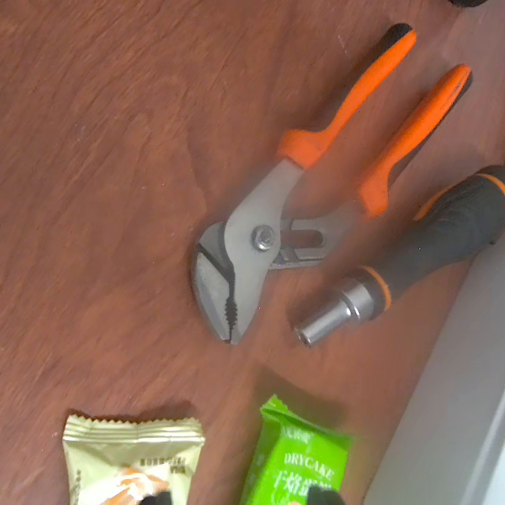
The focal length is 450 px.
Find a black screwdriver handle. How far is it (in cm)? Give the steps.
Location: (462, 220)
Edges: (422, 207), (456, 261)
Apparent size = √((456 - 422)² + (261 - 207)²) = 64 px
Actual size ≈ 3.1 cm
Distance from the camera = focal length · actual size / apparent size = 450 · 3.1 / 64 = 21.8 cm
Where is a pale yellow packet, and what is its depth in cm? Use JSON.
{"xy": [129, 462], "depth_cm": 16.9}
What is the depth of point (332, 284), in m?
0.224
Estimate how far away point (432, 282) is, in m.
0.256
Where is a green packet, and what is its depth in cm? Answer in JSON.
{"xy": [300, 459], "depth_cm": 19.5}
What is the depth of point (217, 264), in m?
0.196
